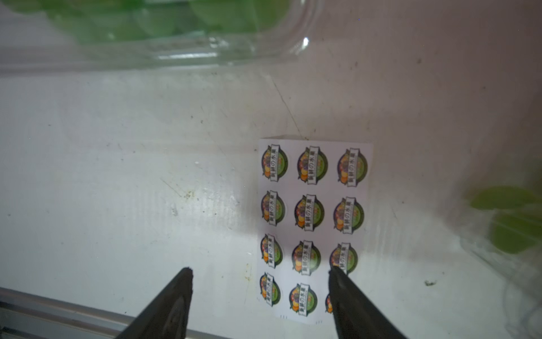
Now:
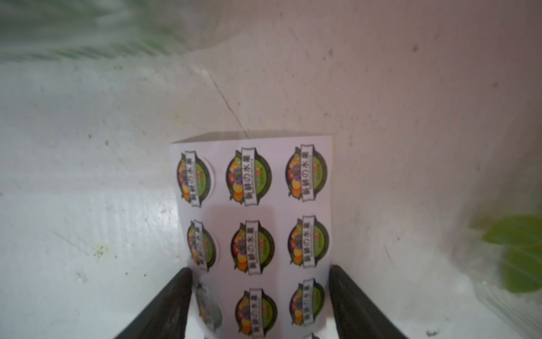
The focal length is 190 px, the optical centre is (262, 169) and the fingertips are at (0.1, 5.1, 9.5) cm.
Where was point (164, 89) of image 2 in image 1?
[242, 87]
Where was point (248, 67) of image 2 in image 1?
[297, 73]
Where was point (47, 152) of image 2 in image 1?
[165, 126]
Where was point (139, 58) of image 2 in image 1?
[227, 67]
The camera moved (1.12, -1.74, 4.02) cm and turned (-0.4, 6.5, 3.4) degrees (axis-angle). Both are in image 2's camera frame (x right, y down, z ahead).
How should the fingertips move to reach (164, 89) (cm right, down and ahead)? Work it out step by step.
Match in image 1: (242, 87)
Lens distortion: small
With the camera's turn undone = (242, 87) rotated by (0.4, -6.5, -3.4) degrees = (215, 86)
Shift in x = 215 − 164 = 51 px
Pixels from centre = 215 − 262 = -47 px
Depth = (focal length × move right − pixels from centre × move ahead) / shift = (190 × 1.12 − (-47) × 4.02) / 51 = (212.8 − (-188.94)) / 51 = 401.74 / 51 = 7.9 cm
Right of the camera ≈ -4.0 cm
Down from the camera ≈ -3.1 cm
Offset = (right, down, depth) − fingertips = (-4.0, -3.1, 7.9) − (0.1, 5.1, 9.5) = (-4.1, -8.2, -1.6) cm
Between the fingers? no
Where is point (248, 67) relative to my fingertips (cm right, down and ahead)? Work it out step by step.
Match in image 1: (297, 73)
Lens distortion: small, but non-square pixels can throw off triangulation
Estimated depth ≈ 7.9 cm
Right of the camera ≈ -0.6 cm
Down from the camera ≈ -3.9 cm
Offset = (right, down, depth) − fingertips = (-0.6, -3.9, 7.9) − (0.1, 5.1, 9.5) = (-0.7, -9.0, -1.6) cm
Between the fingers? no
